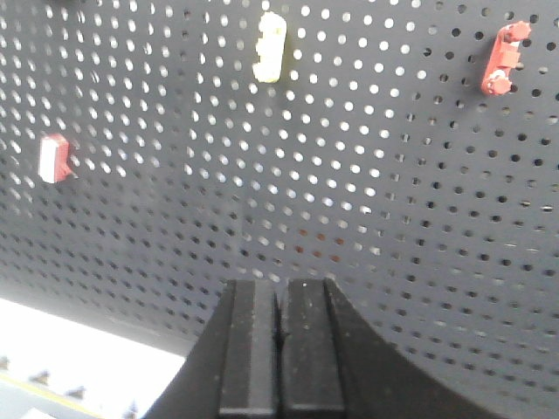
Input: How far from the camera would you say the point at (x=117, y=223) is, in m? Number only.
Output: 0.421
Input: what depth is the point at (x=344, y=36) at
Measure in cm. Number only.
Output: 33.5
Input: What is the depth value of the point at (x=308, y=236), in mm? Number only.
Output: 377
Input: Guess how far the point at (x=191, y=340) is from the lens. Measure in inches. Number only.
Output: 17.0
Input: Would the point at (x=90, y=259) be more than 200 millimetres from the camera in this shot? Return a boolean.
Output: True
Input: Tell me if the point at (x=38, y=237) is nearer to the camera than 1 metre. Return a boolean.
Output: True
